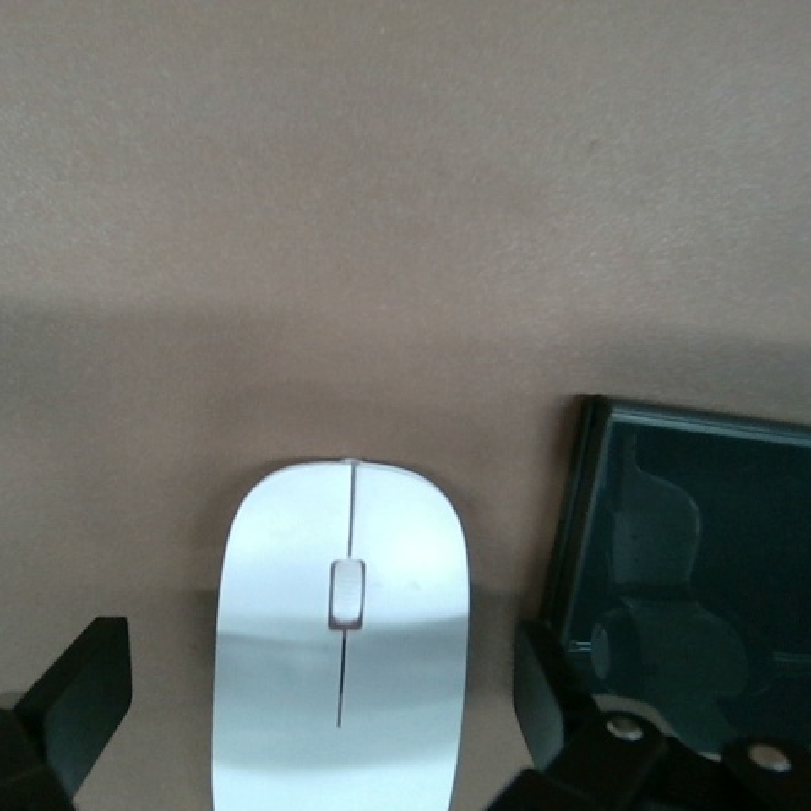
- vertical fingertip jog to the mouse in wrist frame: up by 3cm
